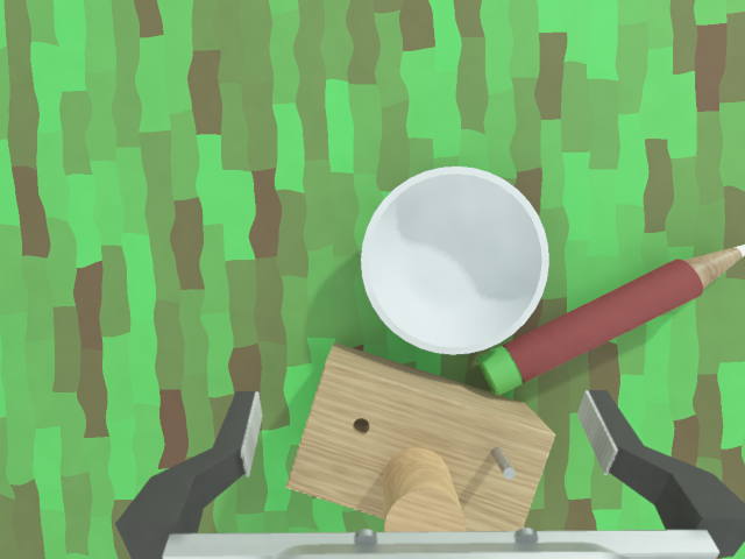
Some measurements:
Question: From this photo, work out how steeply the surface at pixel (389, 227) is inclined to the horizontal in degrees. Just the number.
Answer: 54

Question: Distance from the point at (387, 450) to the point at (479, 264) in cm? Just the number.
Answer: 9.1

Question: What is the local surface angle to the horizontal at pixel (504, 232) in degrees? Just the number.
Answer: 46

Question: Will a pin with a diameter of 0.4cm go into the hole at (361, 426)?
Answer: yes

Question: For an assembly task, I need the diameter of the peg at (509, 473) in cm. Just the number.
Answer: 0.4

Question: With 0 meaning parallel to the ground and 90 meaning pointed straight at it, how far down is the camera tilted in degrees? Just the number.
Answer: 87

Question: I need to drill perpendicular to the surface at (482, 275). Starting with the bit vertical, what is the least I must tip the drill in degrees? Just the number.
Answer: 1

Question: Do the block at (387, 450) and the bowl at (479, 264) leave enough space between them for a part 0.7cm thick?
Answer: yes

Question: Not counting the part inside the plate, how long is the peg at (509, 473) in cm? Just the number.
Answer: 1.9

